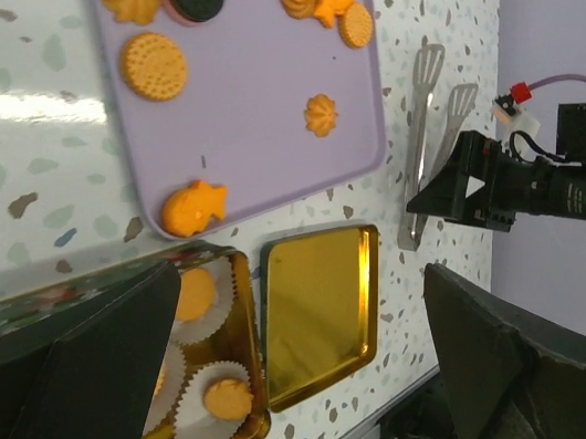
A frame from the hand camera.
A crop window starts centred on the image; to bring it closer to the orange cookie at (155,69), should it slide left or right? left
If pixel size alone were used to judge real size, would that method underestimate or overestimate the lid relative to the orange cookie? underestimate
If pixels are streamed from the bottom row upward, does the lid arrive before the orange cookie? yes
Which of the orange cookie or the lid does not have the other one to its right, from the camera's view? the lid
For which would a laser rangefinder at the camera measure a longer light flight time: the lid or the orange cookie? the lid
